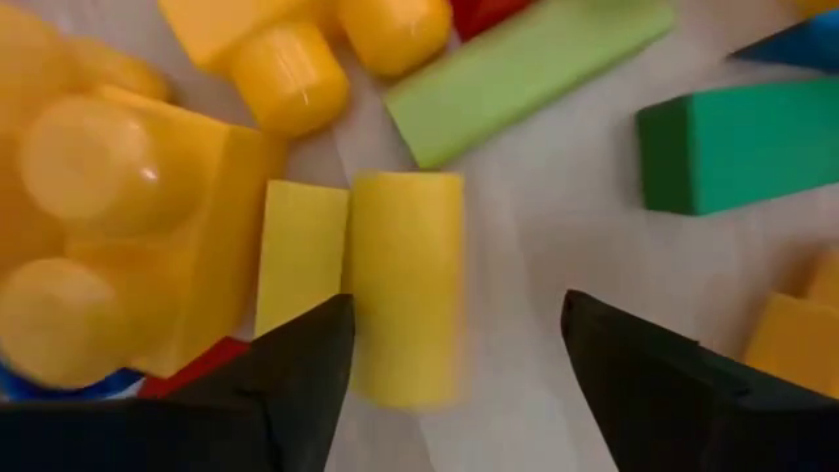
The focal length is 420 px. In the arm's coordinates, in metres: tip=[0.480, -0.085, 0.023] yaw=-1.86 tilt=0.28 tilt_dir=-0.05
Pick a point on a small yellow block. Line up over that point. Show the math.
Small yellow block: at (403, 274)
Where the gripper would land: (460, 303)
Error right in the picture ≈ -0.015 m
Error up in the picture ≈ 0.009 m
Picture right, in the arm's axes = (cos(yaw), sin(yaw)) = (cos(-1.86), sin(-1.86)) = (-0.285, -0.958)
Picture up, in the arm's axes = (-sin(yaw), cos(yaw)) = (0.958, -0.285)
Move = error right × picture right + error up × picture up = -0.015 × (-0.285, -0.958) + 0.009 × (0.958, -0.285) = (0.013, 0.012) m
Goal = tip + move = (0.480, -0.085) + (0.013, 0.012) = (0.493, -0.073) m
Length of the move = √(0.013² + 0.012²) = 0.018 m
Lined up already (within 0.02 m)? 0.018 < 0.02, so yes
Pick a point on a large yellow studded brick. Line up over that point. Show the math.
Large yellow studded brick: at (118, 224)
Where the gripper would land: (460, 303)
Error right in the picture ≈ -0.070 m
Error up in the picture ≈ 0.023 m
Picture right, in the arm's axes = (cos(yaw), sin(yaw)) = (cos(-1.86), sin(-1.86)) = (-0.285, -0.958)
Picture up, in the arm's axes = (-sin(yaw), cos(yaw)) = (0.958, -0.285)
Move = error right × picture right + error up × picture up = -0.070 × (-0.285, -0.958) + 0.023 × (0.958, -0.285) = (0.042, 0.061) m
Goal = tip + move = (0.480, -0.085) + (0.042, 0.061) = (0.522, -0.024) m
Length of the move = √(0.042² + 0.061²) = 0.074 m
Lined up already (within 0.02 m)? 0.074 ≥ 0.02, so no
